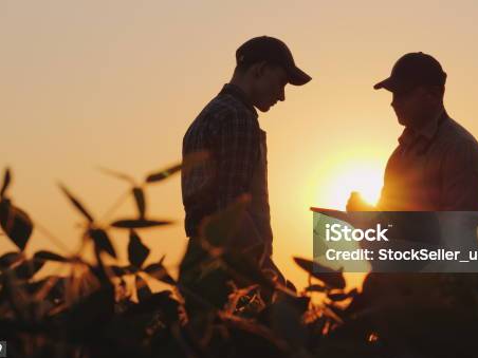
The z-distance from the camera to the baseball cap at (272, 56) is 4.7 m.
Looking through the camera, the man in light shirt at (429, 145) is about 4.5 m away.
The scene depth at the surface at (412, 161) is 4.5 m.
From the viewpoint of this photo, the man in plaid shirt at (238, 146) is 4.4 m away.
Of the surface at (472, 221) and the collared shirt at (224, 158), the one with the larger depth is the collared shirt at (224, 158).
The Euclidean distance from the man in light shirt at (429, 145) to the man in plaid shirt at (238, 146) measures 0.7 m.
